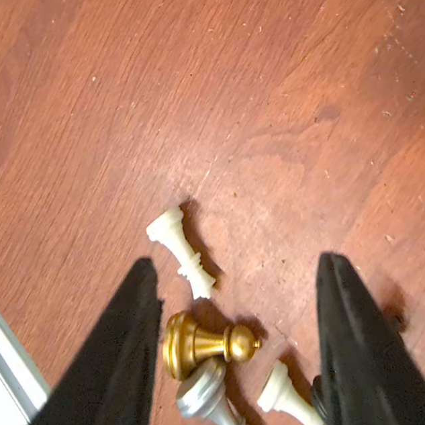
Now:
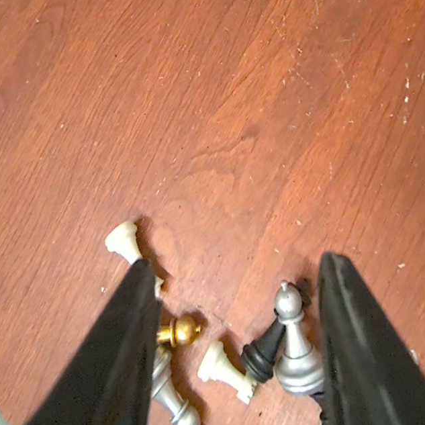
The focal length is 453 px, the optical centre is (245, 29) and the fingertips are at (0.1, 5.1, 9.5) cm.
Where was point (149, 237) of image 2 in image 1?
[198, 224]
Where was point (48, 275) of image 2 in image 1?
[85, 247]
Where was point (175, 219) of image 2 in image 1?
[230, 208]
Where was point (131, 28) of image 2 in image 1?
out of view
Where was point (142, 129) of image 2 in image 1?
[188, 92]
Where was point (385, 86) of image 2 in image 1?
out of view
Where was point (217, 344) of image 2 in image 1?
[280, 365]
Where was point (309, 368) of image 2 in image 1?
out of view
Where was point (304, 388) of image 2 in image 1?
out of view
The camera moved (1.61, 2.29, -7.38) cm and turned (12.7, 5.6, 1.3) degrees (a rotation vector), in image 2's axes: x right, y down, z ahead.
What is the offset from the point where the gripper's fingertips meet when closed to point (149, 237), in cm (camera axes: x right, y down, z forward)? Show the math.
Same point in image 1: (198, 224)
Lens distortion: small
Corrected for the turn = (198, 224) rotated by (-12.7, -5.6, -1.3) degrees = (149, 364)
Parallax in y = 364 - 237 = 127 px
Pixels from centre = 364 - 29 = 335 px
Depth = (focal length · move down - pixels from centre · move ahead) / parallax = (453 · 2.29 - 335 · (-7.38)) / 127 = (1037.37 - (-2472.3)) / 127 = 3509.67 / 127 = 27.6 cm
Right of the camera ≈ -5.9 cm
Down from the camera ≈ 11.8 cm
From the fingertips = (right, down, depth) - fingertips = (-5.9, 11.8, 27.6) - (0.1, 5.1, 9.5) = (-6.0, 6.7, 18.1) cm
Between the fingers? no
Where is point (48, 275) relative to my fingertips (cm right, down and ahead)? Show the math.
Same point in image 1: (85, 247)
Lens distortion: small
Corrected for the turn = (85, 247) rotated by (-12.7, -5.6, -1.3) degrees = (11, 408)
Parallax in y = 408 - 275 = 133 px
Pixels from centre = 408 - 29 = 379 px
Depth = (focal length · move down - pixels from centre · move ahead) / parallax = (453 · 2.29 - 379 · (-7.38)) / 133 = (1037.37 - (-2797.02)) / 133 = 3834.39 / 133 = 28.8 cm
Right of the camera ≈ -12.6 cm
Down from the camera ≈ 14.6 cm
From the fingertips = (right, down, depth) - fingertips = (-12.6, 14.6, 28.8) - (0.1, 5.1, 9.5) = (-12.7, 9.5, 19.3) cm
Between the fingers? no
